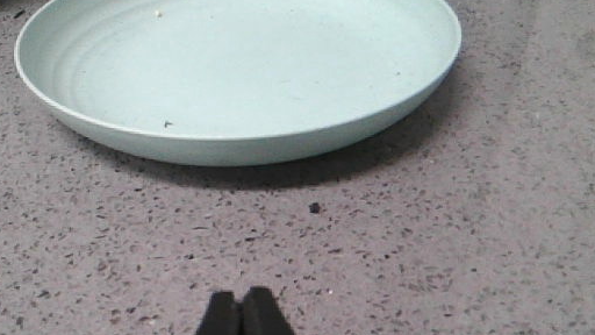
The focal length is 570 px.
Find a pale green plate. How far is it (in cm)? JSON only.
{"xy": [237, 50], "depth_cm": 29.6}
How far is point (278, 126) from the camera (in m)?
0.24
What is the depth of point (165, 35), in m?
0.31
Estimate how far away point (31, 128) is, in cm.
25.0
